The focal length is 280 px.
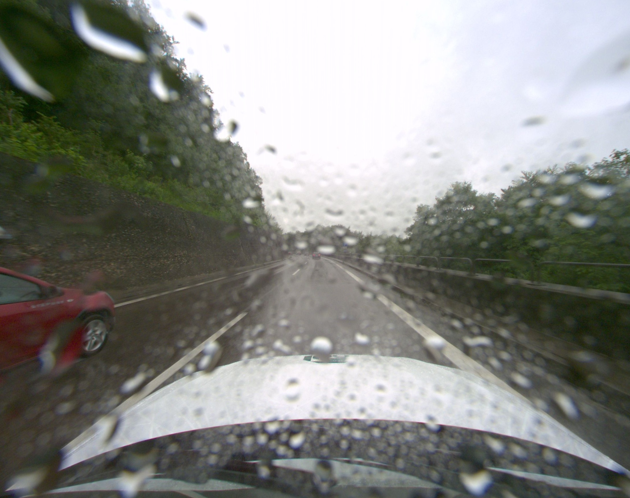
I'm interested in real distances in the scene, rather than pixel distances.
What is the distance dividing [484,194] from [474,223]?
15.3 ft

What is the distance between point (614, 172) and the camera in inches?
569

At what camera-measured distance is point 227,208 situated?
111 ft

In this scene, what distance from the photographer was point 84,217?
9.79 m

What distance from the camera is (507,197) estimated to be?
3223 centimetres

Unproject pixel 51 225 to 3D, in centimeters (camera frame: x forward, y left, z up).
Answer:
(852, 781, 69)

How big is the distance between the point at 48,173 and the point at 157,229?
5385 millimetres

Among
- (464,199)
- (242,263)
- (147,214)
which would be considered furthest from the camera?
(464,199)

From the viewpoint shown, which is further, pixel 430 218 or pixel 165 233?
pixel 430 218

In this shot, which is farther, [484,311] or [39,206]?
[39,206]

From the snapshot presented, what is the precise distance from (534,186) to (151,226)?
37.3 metres

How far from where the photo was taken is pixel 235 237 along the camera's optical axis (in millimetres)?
27461

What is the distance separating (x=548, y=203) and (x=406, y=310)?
1598cm

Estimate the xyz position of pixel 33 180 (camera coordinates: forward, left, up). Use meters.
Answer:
(8.35, 8.18, 1.98)

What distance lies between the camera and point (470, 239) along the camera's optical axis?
2691 cm

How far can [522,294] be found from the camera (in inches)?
188

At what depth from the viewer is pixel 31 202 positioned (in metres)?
8.16

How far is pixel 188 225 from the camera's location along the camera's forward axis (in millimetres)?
17419

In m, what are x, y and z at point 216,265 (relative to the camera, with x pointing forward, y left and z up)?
(20.25, 7.05, -1.15)

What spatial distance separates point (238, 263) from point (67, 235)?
16.8m

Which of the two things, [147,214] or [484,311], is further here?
[147,214]

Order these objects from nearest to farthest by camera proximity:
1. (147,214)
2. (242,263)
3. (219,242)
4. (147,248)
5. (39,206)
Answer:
(39,206), (147,248), (147,214), (219,242), (242,263)

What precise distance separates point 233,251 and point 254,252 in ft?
25.5
